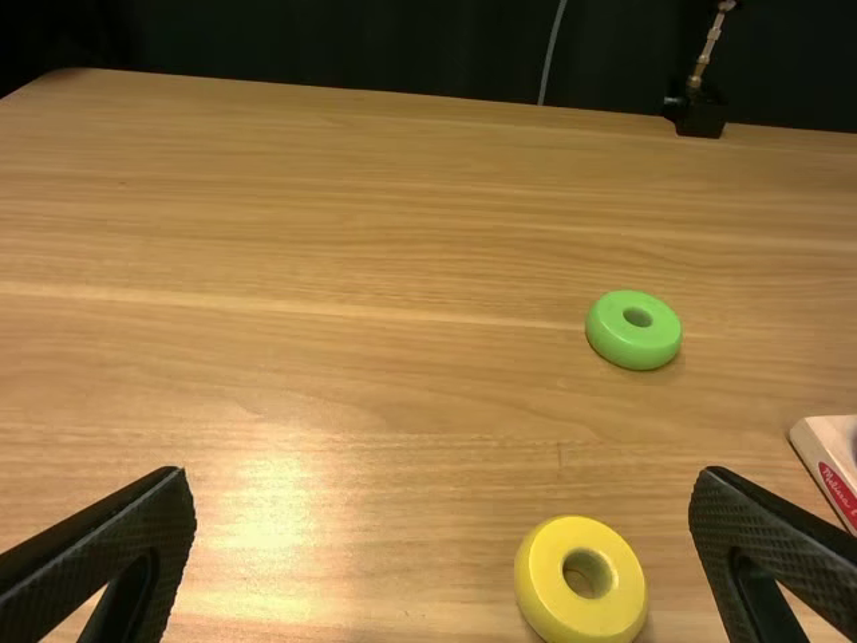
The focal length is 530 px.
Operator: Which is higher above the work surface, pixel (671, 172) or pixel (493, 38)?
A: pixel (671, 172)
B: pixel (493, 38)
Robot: B
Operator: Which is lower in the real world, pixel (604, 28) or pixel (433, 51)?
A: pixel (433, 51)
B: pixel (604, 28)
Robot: A
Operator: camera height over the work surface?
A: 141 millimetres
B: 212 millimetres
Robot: B
